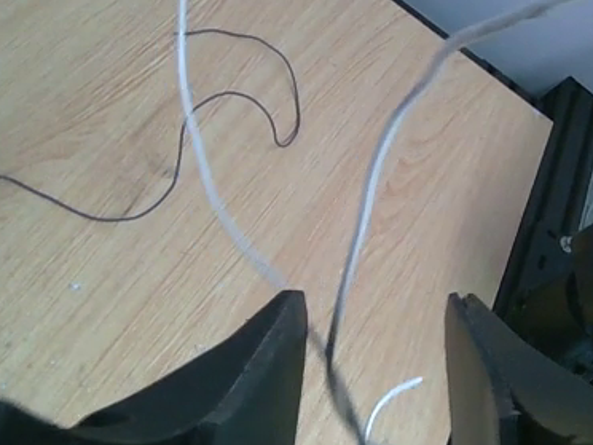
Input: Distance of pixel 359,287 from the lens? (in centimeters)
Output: 47
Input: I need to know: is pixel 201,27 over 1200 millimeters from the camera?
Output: No.
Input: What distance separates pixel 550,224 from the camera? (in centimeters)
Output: 56
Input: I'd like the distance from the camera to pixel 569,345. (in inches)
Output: 17
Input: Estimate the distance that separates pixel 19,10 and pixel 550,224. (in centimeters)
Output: 47
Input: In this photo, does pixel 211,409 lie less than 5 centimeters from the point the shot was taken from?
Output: No.
